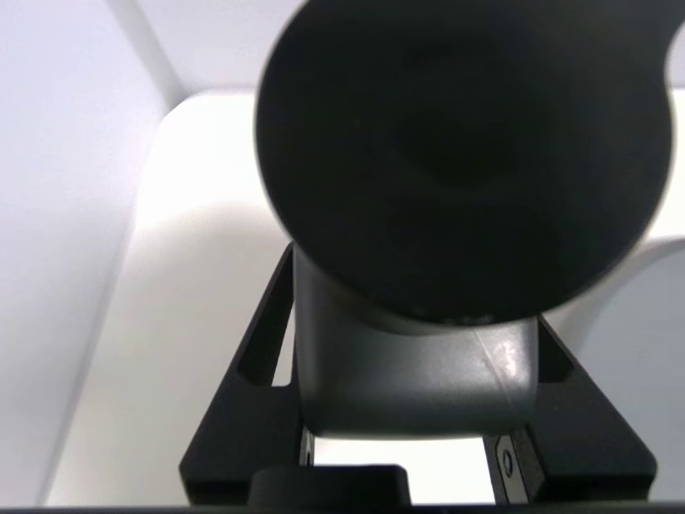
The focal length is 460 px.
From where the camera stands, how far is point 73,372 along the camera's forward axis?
275mm

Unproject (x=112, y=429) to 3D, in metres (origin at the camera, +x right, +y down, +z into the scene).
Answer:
(-0.129, 0.097, 0.257)

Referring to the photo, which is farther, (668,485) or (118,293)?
(118,293)

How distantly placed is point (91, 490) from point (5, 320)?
10.0 cm

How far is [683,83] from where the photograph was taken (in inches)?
12.46

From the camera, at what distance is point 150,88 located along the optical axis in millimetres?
345

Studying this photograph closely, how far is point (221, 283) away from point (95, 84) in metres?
0.155

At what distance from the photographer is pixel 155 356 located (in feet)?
0.896

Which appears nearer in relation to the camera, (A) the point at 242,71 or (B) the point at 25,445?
(B) the point at 25,445

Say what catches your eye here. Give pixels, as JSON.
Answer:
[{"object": "pump bottle", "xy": [462, 163]}]

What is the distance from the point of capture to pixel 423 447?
23.6 centimetres

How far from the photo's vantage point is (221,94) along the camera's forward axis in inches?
13.91

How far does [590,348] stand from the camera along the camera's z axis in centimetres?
23.9

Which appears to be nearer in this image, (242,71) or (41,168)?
(41,168)

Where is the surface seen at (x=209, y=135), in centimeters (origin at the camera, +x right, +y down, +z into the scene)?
(-10.0, -9.1, 34.7)

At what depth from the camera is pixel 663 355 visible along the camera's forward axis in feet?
0.772

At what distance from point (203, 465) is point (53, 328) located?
0.244m

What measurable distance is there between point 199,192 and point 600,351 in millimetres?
267
